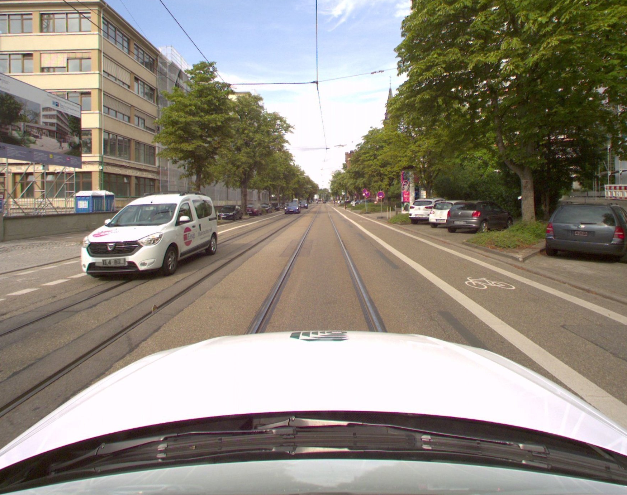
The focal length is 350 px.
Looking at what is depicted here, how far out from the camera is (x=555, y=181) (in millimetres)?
17587

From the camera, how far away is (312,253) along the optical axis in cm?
1020

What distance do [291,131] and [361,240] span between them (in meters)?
25.0

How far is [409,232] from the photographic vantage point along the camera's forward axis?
16985mm

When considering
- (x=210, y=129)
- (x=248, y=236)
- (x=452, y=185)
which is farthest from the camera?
(x=452, y=185)

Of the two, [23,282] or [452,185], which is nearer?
[23,282]

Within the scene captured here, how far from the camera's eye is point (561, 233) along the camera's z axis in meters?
8.62

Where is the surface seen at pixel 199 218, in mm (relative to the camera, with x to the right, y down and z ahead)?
(-2842, -741, 8675)

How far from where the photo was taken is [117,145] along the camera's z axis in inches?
1417

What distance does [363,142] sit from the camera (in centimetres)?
4428

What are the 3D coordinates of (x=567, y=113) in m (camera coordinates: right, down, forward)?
(8.72, -4.56, 11.43)

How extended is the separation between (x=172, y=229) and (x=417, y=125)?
21.5m

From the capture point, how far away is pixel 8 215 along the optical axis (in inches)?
580

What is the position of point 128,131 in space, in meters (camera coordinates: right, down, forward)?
(-20.81, -12.81, 37.66)

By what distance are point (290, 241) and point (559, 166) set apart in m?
14.3

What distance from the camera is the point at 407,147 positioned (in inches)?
994

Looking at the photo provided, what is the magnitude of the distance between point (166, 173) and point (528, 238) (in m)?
46.7

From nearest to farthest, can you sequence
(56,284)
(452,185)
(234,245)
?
(56,284) → (234,245) → (452,185)

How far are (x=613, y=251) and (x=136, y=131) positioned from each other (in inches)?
1726

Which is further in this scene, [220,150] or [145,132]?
[145,132]

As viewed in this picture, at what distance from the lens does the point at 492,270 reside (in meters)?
7.72

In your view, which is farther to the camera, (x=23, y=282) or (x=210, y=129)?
(x=210, y=129)

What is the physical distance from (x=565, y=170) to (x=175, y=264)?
18738mm
